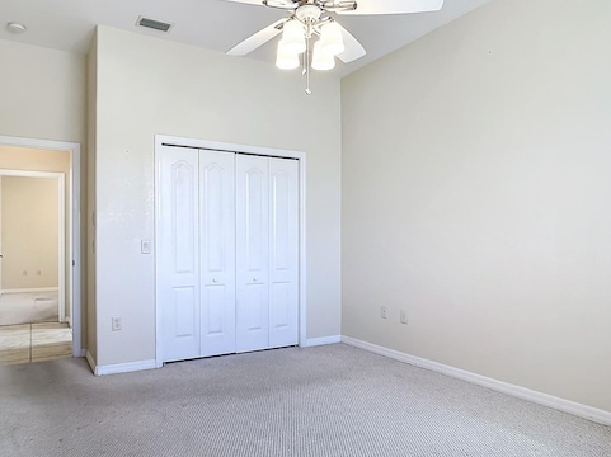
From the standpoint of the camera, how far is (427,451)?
2.33 m

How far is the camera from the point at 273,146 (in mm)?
4688

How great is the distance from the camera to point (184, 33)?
4.03 m

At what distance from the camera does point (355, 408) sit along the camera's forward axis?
2.99m

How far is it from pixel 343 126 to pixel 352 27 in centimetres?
134

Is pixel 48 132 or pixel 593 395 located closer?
pixel 593 395

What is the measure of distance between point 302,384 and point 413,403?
0.90 m

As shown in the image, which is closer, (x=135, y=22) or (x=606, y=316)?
(x=606, y=316)

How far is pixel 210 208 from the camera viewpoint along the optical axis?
4.36 meters

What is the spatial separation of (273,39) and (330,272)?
2.43 meters

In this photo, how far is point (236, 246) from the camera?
14.7 feet

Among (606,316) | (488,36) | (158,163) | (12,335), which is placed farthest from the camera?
(12,335)

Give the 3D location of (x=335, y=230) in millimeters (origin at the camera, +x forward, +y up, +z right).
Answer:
(5024, -25, 347)

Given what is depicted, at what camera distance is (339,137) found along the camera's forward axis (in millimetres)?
5079

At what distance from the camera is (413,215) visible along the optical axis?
4098 millimetres

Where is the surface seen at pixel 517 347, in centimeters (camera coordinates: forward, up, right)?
(316, -86, 154)

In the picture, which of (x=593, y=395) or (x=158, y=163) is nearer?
(x=593, y=395)

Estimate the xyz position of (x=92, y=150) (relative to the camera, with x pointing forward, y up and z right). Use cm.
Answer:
(407, 69, -190)

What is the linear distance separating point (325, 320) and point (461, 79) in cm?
279

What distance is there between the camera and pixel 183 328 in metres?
4.22

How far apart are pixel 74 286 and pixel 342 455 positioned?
334cm

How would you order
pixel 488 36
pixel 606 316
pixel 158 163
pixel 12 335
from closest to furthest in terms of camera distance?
pixel 606 316
pixel 488 36
pixel 158 163
pixel 12 335

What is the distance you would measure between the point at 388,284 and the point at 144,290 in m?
2.28
